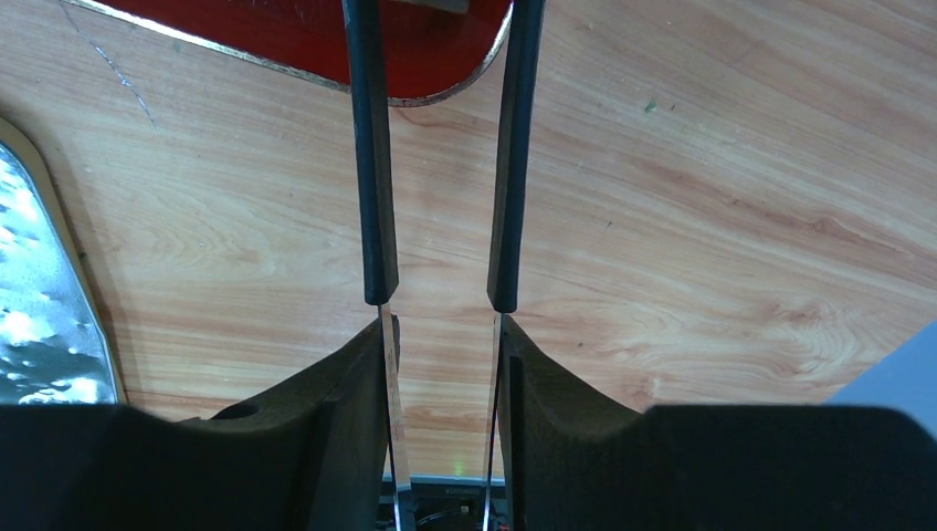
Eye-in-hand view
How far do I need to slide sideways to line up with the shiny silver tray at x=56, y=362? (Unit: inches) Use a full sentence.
Laterally, the shiny silver tray at x=56, y=362 lies away from the gripper tips by 7.2 inches left.
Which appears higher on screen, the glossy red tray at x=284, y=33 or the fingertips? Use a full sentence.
The glossy red tray at x=284, y=33 is higher in the camera image.
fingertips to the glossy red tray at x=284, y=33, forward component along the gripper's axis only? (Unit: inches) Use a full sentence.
Only counting the approach direction, the glossy red tray at x=284, y=33 is forward of the fingertip plane by 2.4 inches.
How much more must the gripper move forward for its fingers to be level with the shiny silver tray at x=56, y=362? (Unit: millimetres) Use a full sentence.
Along where the gripper points, the separation between its tips and the shiny silver tray at x=56, y=362 is 23 millimetres.
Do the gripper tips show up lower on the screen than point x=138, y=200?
Yes.
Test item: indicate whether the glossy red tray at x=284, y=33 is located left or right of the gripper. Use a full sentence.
To bring the tool in line with the glossy red tray at x=284, y=33, nudge it left.
